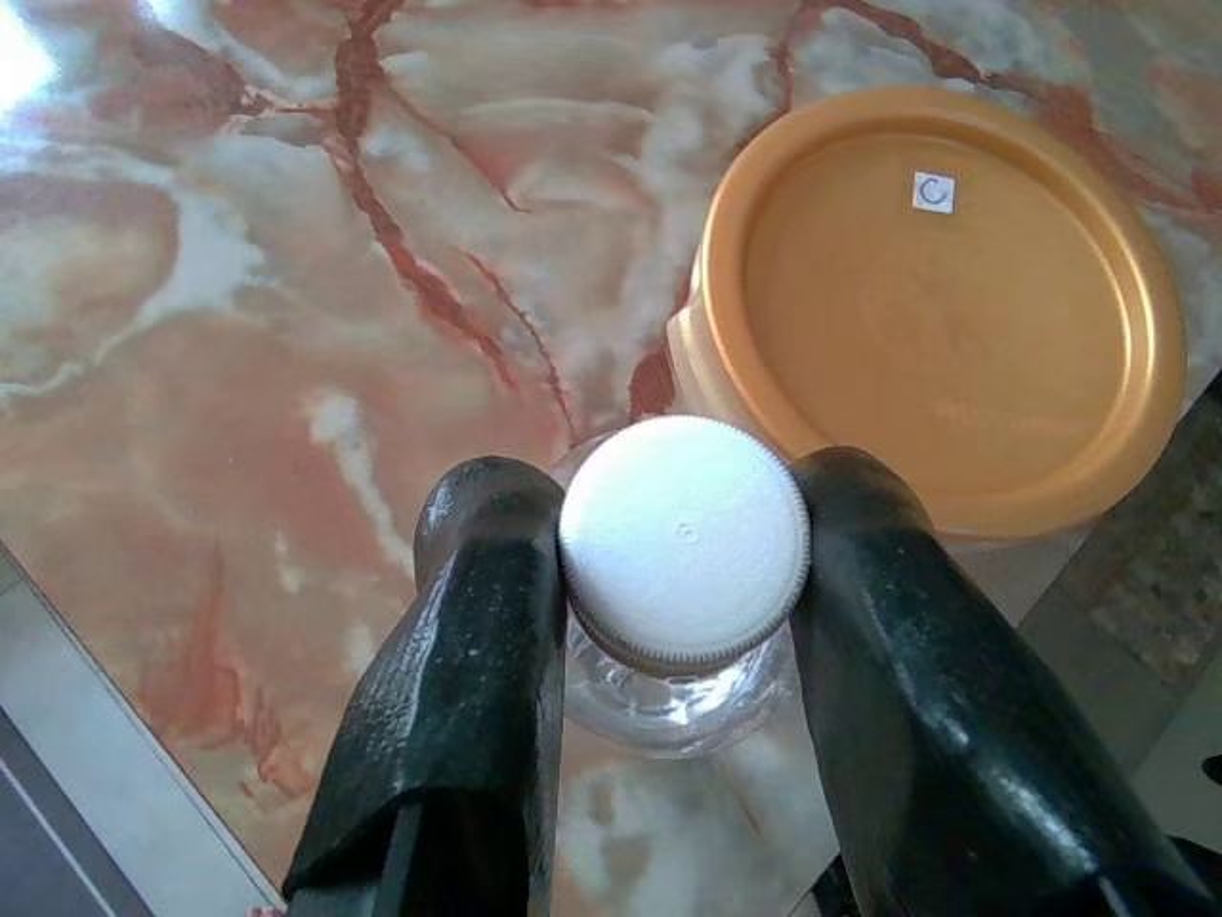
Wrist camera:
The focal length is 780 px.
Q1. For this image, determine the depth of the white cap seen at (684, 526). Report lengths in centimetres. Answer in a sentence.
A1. The white cap seen at (684, 526) is at a depth of 8.6 centimetres.

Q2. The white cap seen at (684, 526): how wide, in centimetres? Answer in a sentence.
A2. To grasp the white cap seen at (684, 526), the gripper must open about 2.7 centimetres.

